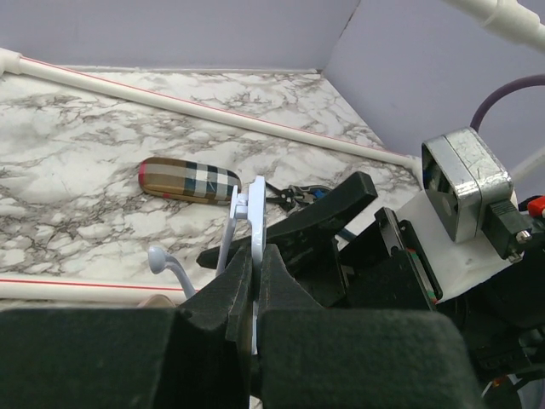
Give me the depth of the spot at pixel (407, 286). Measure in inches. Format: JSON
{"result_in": 6.7}
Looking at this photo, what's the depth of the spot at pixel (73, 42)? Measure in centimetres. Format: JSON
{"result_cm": 58.9}
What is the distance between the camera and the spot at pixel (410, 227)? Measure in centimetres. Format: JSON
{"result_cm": 19.3}
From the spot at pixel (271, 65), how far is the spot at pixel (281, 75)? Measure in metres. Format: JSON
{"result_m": 0.040}
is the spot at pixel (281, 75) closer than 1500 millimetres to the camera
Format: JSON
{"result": true}
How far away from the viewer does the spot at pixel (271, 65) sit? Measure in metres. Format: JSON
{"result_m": 0.894}
